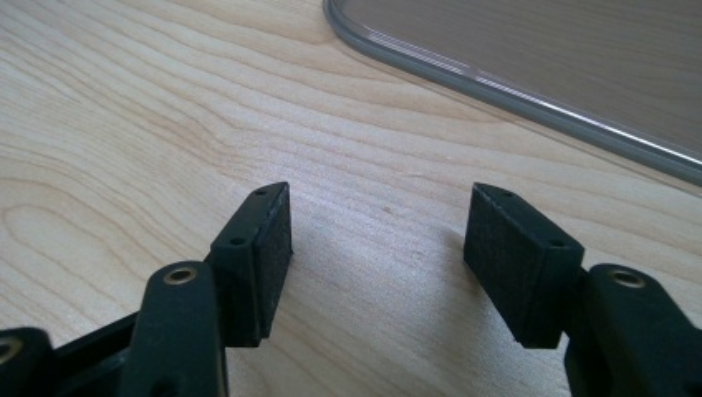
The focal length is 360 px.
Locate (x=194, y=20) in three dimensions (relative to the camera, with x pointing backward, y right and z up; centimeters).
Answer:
(-16.3, -7.1, 8.1)

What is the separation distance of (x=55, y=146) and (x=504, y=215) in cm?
14.8

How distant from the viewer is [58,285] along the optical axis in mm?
102

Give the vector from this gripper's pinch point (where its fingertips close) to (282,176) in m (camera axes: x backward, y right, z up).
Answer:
(-0.009, -0.032, 0.014)

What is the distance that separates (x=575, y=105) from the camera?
135 mm

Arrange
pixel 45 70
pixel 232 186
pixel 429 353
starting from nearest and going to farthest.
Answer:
pixel 429 353, pixel 232 186, pixel 45 70

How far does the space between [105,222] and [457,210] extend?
0.11 m

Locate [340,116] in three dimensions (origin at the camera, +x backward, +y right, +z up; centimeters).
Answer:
(-13.4, -0.4, 3.0)

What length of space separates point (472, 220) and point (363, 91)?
74mm

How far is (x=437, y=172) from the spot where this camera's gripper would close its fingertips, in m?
0.03

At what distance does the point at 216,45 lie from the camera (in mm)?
154

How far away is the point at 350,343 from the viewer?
0.310ft

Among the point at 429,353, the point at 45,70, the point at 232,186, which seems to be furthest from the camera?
the point at 45,70

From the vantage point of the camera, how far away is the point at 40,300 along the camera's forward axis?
100 millimetres

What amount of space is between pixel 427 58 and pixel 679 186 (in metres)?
0.10

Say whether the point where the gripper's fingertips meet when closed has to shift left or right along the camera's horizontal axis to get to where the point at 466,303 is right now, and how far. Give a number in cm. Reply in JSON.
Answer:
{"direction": "right", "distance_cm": 2.3}

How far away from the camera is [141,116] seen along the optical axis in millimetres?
134

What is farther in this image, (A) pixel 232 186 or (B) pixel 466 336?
(A) pixel 232 186

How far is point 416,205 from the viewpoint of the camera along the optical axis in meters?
0.12

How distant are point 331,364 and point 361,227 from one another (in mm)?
40

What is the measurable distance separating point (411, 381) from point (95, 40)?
0.18 meters

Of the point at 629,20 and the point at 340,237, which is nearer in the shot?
the point at 340,237

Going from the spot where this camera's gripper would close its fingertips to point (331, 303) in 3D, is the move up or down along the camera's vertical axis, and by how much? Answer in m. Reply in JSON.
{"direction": "down", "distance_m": 0.023}

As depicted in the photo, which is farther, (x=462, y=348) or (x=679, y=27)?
(x=679, y=27)

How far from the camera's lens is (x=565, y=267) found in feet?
0.21

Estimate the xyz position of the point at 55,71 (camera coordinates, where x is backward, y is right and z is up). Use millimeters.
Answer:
(-146, -121, 52)

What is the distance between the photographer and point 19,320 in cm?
9.7
